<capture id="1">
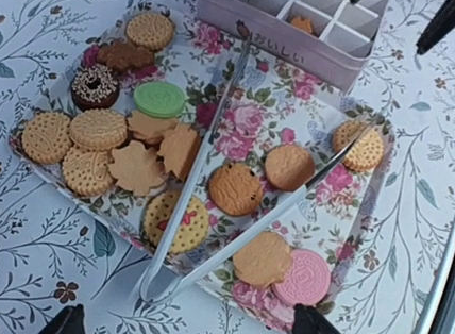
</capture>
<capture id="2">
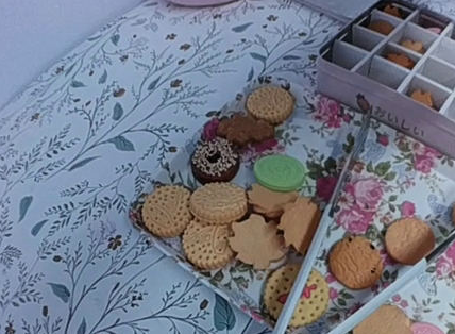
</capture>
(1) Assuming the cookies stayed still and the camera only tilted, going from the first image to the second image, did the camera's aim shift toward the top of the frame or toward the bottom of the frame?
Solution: Toward the top of the frame
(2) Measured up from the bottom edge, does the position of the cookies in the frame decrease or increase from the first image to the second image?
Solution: Decrease
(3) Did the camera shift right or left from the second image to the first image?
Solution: Right
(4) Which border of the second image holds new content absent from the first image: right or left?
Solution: Left
